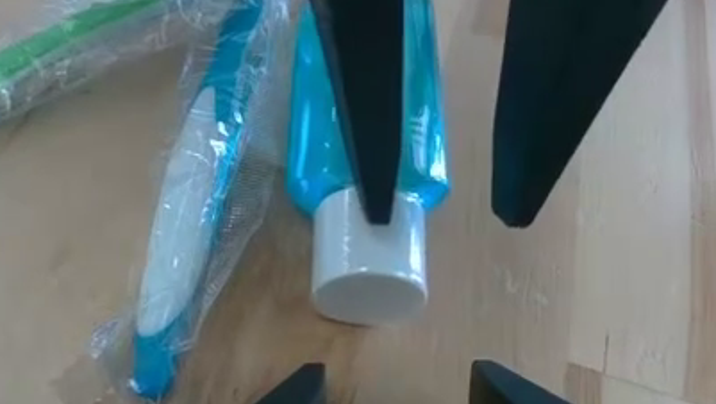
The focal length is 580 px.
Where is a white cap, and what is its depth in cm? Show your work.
Location: (370, 256)
Edge pixels: (313, 256), (425, 256)
Size in the image = 425 - 313 = 112 px
Physical size: about 2.1 cm
Distance from the camera = focal length * physical size / size in the image = 580 * 2.1 / 112 = 10.9 cm
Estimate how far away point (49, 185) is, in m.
0.124
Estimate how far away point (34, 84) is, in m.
0.136
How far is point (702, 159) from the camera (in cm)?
16.9
